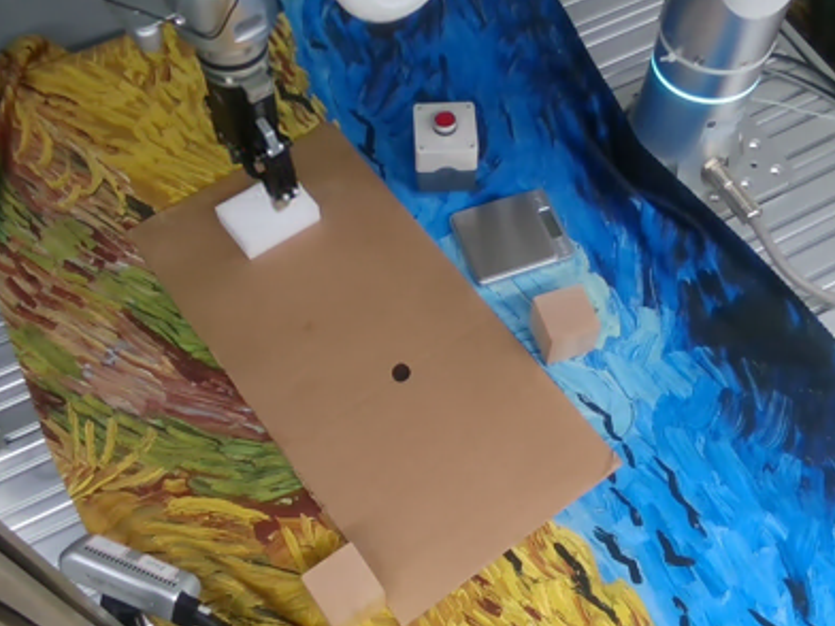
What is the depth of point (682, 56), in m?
1.048
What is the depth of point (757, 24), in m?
0.987
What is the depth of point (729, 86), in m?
1.063
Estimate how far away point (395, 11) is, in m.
0.789
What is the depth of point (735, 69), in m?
1.040
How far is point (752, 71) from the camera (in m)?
1.058
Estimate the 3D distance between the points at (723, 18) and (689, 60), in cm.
7.3
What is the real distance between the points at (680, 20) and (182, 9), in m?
0.502
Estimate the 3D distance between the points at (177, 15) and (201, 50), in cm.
3.6
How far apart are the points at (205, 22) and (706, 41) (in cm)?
50.2
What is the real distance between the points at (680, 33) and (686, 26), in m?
0.014
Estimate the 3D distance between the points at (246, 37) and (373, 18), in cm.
15.6
